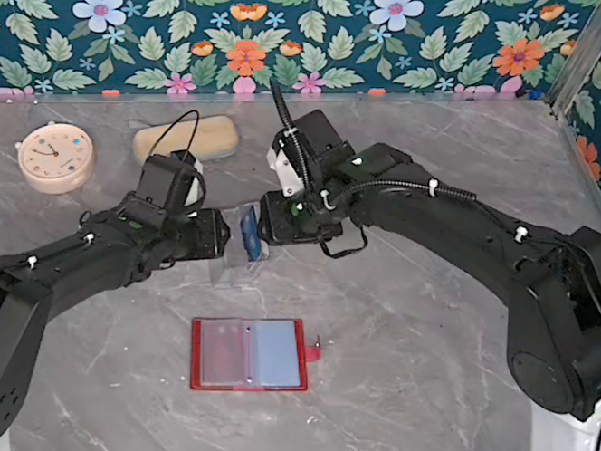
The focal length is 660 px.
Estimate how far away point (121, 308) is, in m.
0.976
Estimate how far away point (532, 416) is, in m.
0.595
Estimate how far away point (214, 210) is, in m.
0.866
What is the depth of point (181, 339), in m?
0.941
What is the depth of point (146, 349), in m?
0.933
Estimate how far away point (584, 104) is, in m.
1.206
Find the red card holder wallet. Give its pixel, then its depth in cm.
(228, 355), 91.6 cm
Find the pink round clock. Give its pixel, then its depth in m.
(55, 158), 1.114 m
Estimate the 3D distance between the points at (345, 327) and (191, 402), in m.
0.242
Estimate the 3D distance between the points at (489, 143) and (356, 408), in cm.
54.9
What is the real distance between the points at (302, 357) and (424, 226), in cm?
37.0
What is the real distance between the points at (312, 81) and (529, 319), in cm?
78.9
